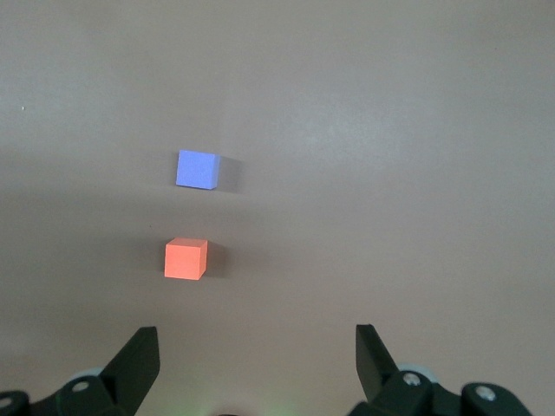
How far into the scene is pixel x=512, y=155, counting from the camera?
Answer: 24.4 inches.
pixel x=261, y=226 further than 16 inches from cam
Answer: Yes.
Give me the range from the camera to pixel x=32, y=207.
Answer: 25.4 inches.
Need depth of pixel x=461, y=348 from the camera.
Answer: 26.6 inches.
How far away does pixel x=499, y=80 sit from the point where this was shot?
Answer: 23.7 inches.
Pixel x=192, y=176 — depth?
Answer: 22.6 inches.
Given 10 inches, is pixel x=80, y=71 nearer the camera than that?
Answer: No.
